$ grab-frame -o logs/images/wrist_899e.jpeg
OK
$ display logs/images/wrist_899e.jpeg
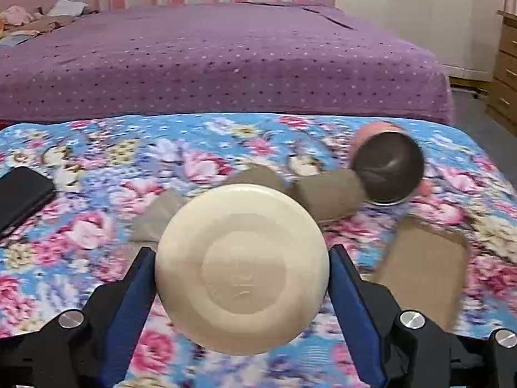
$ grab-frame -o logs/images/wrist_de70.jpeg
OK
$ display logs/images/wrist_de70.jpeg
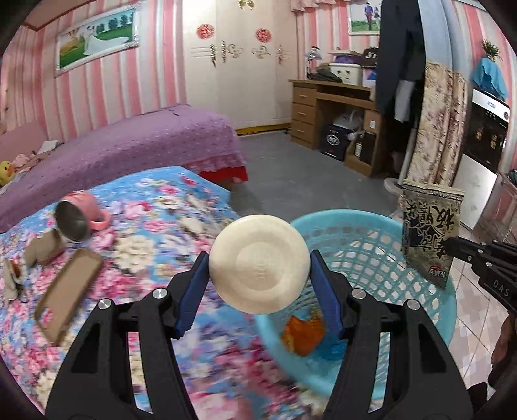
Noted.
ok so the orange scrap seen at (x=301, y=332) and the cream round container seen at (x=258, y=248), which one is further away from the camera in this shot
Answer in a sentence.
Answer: For the orange scrap seen at (x=301, y=332) versus the cream round container seen at (x=258, y=248), the deeper object is the orange scrap.
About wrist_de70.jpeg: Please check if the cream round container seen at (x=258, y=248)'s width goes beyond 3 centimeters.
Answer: yes
